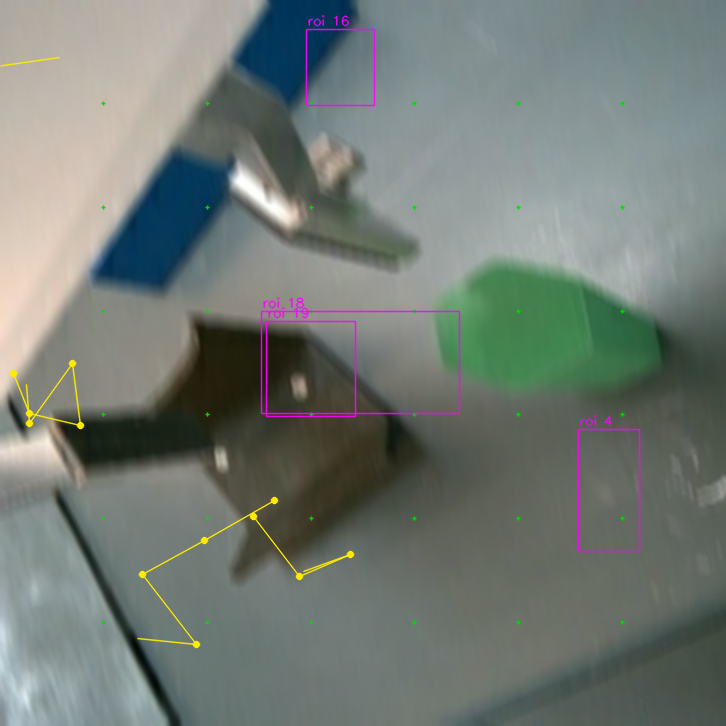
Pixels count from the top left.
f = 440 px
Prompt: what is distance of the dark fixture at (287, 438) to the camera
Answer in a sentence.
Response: The camera is 29.4 cm from the dark fixture at (287, 438).

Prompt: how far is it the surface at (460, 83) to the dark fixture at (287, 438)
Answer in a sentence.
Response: They're about 22.9 cm apart.

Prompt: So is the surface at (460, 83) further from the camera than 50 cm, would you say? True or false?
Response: false

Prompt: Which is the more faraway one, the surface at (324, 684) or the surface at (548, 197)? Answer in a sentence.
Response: That would be the surface at (324, 684).

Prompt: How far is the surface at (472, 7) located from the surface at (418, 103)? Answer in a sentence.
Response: They're about 5.4 cm apart.

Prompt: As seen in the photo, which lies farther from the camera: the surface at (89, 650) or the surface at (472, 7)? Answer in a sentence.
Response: The surface at (89, 650) is farther.

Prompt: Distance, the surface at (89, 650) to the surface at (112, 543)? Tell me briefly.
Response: Close to 8.3 cm.

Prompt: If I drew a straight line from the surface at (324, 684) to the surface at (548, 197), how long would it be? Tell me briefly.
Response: Approximately 31.3 cm.

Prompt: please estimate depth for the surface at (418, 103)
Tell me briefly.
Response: Roughly 26.6 cm.

